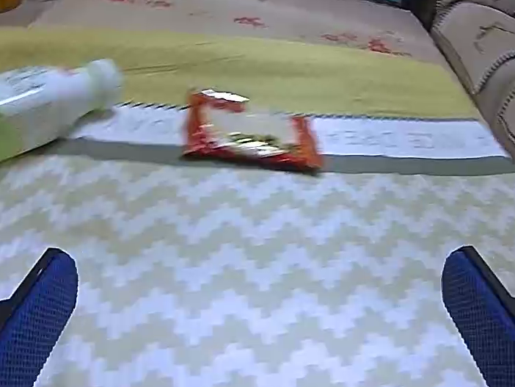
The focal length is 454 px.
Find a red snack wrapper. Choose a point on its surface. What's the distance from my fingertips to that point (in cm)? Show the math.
Where the fingertips would meet: pixel (253, 249), depth ≈ 13.1 cm
Red snack wrapper: pixel (250, 139), depth ≈ 35.3 cm
Ahead = object depth − fingertip depth = 35.3 − 13.1 = 22.2 cm
Right of the fingertips ≈ -0.3 cm
Down from the fingertips ≈ -2.8 cm
Straight-line distance = √(ahead² + right² + down²) = √(22.2² + (-0.3)² + (-2.8)²) = 22.4 cm
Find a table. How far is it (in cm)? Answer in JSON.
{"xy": [244, 382], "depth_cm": 20.7}
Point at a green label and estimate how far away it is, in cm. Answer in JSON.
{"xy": [15, 118], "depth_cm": 26.3}
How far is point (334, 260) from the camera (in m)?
0.283
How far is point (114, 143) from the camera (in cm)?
33.1
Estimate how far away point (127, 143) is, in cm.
33.2
